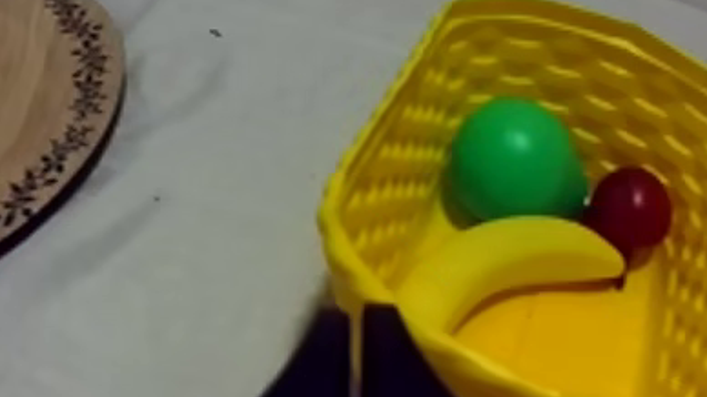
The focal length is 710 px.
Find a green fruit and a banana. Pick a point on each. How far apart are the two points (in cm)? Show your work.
Green fruit: at (514, 164), depth ≈ 33.6 cm
Banana: at (520, 252), depth ≈ 31.6 cm
Difference across the image ≈ 4.0 cm
Depth difference = 33.6 − 31.6 = 2.0 cm
Distance = √(difference across the image² + depth difference²) = √(4.0² + 2.0²) = 4.5 cm
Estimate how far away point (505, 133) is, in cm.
33.9
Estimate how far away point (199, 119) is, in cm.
39.6
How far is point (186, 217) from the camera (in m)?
0.345
